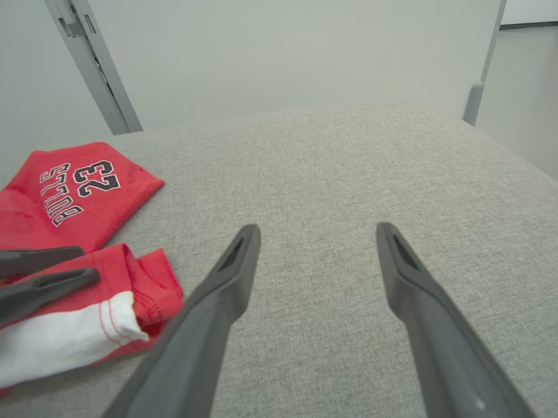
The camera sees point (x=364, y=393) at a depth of 0.147 m.
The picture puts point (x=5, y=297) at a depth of 0.145 m.
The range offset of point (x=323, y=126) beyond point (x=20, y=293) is 0.220 m.
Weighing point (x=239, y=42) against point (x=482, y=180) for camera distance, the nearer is point (x=482, y=180).
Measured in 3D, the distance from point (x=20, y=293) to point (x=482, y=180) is 0.341 m.
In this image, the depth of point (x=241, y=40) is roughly 0.667 m.
